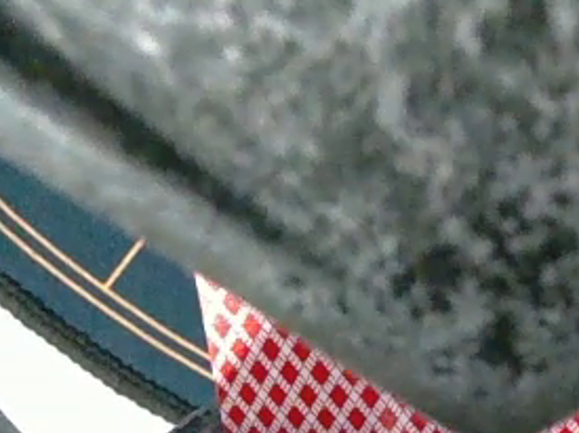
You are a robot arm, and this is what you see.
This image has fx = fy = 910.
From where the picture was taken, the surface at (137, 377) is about 27.5 cm away.
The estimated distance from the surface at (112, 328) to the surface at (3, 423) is 5.4 cm.
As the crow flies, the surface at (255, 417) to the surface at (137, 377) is 16.6 cm.
